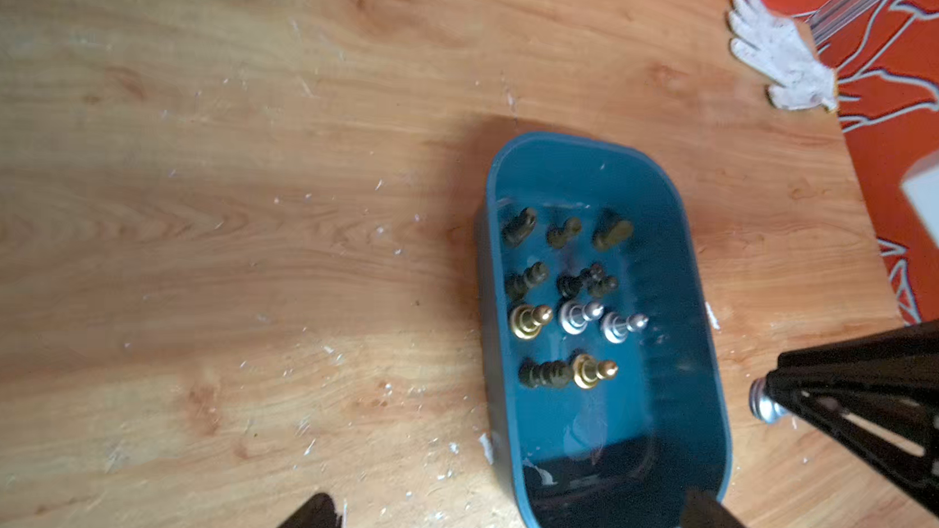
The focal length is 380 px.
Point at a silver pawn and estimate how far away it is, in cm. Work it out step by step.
Pixel: (618, 327)
Endpoints: (601, 327), (643, 329)
Apparent size = √((643 - 601)² + (329 - 327)²) = 42 px
True size ≈ 3.3 cm
Distance from the camera = focal length × true size / apparent size = 380 × 3.3 / 42 = 29.9 cm
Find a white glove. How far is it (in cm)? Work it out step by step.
Pixel: (771, 49)
Endpoints: (732, 3), (817, 105)
Apparent size = √((817 - 732)² + (105 - 3)²) = 133 px
True size ≈ 18.7 cm
Distance from the camera = focal length × true size / apparent size = 380 × 18.7 / 133 = 53.4 cm
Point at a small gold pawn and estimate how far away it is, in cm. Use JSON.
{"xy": [527, 317], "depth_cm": 27.5}
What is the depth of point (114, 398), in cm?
18.9
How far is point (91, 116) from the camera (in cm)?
20.9
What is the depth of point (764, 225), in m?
0.442
